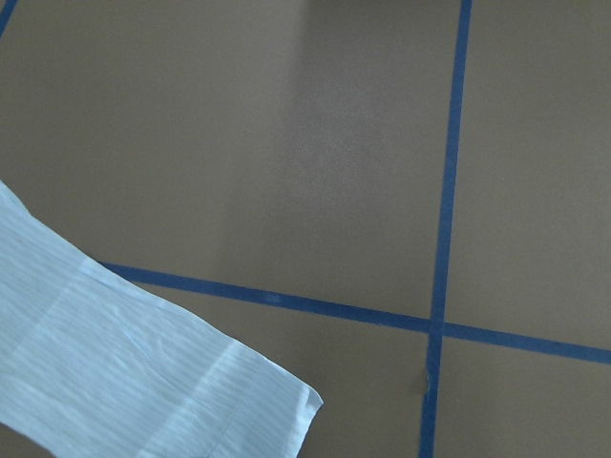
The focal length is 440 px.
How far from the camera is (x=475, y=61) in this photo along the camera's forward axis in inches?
15.19

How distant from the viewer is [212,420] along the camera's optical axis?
296mm

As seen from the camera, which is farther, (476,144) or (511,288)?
(476,144)

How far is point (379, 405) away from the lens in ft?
0.999

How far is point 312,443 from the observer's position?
0.297 metres

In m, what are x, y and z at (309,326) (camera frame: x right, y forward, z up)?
(0.002, 0.318, -0.072)

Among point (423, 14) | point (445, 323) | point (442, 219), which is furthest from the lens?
point (423, 14)

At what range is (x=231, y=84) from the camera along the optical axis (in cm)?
37.3

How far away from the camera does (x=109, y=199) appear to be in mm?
341

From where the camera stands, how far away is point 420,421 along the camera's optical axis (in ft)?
0.992

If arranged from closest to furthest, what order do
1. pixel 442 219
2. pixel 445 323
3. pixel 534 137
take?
pixel 445 323 < pixel 442 219 < pixel 534 137

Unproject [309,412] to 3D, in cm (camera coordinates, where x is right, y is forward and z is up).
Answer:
(0.2, 30.0, -12.6)

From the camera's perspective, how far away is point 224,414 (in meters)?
0.298

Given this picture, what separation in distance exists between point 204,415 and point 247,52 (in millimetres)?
291

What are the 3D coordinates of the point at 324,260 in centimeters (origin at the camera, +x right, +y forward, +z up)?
(1.3, 33.2, -2.4)

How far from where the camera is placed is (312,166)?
35.3 centimetres

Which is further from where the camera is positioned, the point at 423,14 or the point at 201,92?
the point at 423,14

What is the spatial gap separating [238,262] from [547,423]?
245 millimetres

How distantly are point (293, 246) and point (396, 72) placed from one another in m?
0.179

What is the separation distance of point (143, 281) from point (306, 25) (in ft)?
0.851

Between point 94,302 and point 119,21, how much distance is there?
0.809 feet

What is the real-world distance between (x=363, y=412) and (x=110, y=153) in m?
0.275

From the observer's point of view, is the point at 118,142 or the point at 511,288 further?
the point at 118,142
